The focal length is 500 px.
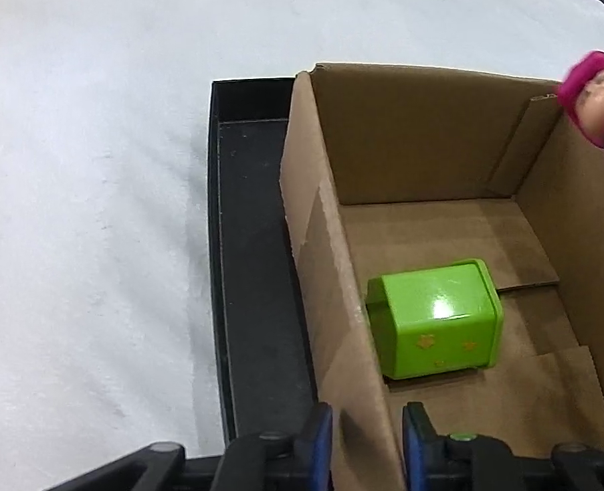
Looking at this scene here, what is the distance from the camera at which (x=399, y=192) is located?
29.0 centimetres

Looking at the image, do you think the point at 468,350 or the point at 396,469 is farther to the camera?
the point at 468,350

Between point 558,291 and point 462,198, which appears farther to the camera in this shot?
point 462,198

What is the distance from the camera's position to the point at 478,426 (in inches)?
8.45

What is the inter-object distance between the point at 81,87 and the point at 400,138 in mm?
274

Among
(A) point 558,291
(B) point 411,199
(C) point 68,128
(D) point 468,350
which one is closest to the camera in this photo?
(D) point 468,350

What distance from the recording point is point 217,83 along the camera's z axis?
1.063 ft

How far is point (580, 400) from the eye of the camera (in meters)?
0.220

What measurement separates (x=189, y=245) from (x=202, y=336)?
0.058m

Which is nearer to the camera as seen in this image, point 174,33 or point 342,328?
point 342,328

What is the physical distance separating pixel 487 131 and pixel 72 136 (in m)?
0.282

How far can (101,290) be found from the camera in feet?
0.856

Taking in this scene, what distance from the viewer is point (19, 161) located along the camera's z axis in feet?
1.052

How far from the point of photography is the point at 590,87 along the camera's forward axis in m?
0.173

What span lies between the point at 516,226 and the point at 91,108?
31.8cm

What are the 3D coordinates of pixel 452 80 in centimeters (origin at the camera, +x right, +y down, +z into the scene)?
(7.1, -8.2, 22.7)

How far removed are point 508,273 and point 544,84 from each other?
0.360ft

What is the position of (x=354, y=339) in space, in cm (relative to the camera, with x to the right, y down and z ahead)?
(1.5, 2.7, 14.5)

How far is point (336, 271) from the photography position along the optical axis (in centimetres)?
16.2

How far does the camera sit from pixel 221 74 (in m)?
0.389

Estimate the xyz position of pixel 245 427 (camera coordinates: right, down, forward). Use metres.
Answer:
(-0.028, 0.083, 0.220)

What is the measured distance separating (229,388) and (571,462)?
171 millimetres

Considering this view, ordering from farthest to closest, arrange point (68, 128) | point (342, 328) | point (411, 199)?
1. point (68, 128)
2. point (411, 199)
3. point (342, 328)
